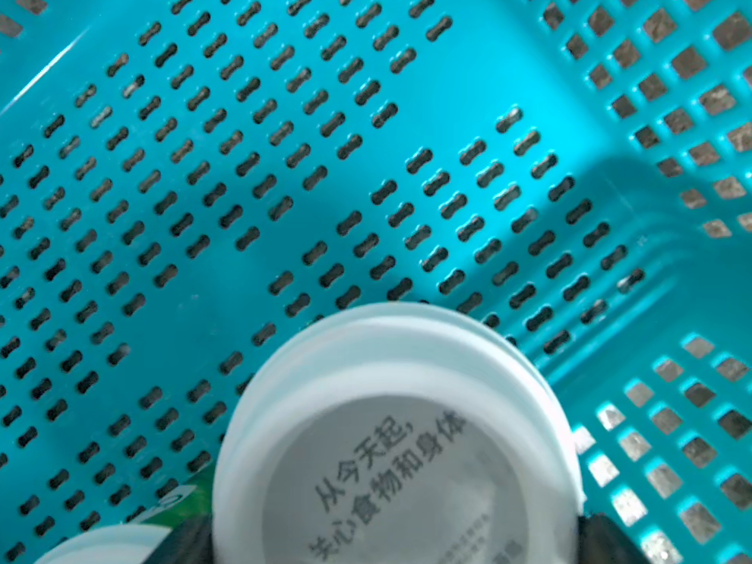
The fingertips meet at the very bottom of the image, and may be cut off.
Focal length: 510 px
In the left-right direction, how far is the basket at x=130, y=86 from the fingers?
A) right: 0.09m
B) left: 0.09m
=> B)
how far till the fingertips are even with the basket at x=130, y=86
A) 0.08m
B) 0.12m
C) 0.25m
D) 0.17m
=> B)
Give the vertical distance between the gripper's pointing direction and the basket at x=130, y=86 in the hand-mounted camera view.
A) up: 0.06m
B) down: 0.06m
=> A)
